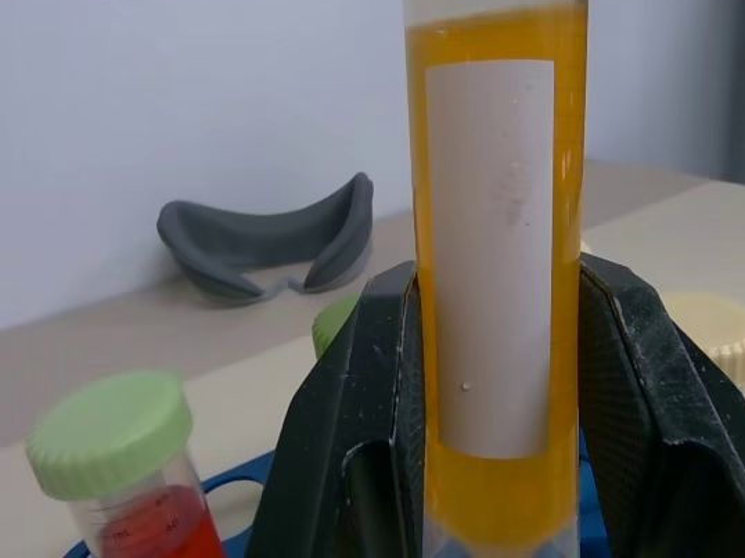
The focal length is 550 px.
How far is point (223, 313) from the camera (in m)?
0.441
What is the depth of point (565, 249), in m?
0.078
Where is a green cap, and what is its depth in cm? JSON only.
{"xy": [118, 429], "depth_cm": 13.2}
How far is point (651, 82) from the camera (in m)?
0.831
